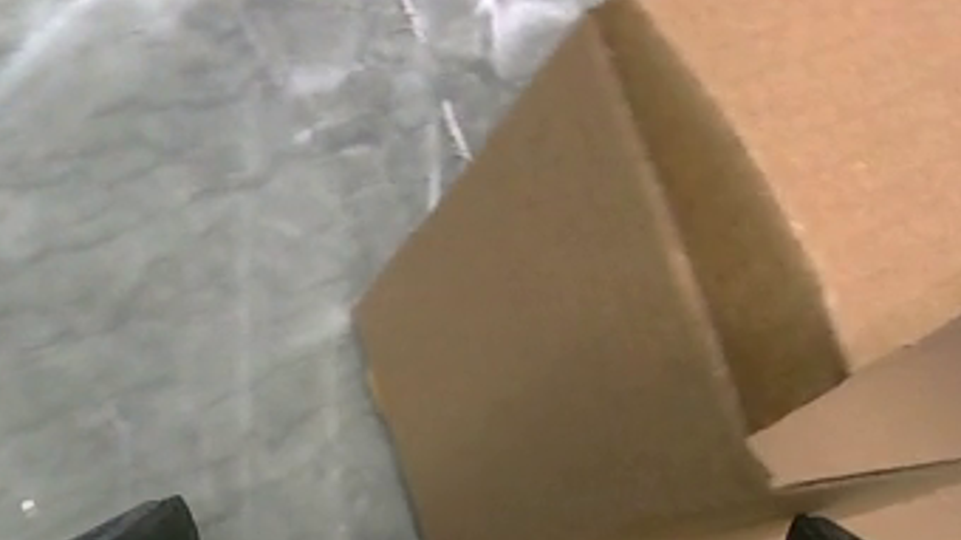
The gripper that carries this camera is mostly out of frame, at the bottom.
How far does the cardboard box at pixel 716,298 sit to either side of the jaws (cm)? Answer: right 2.5
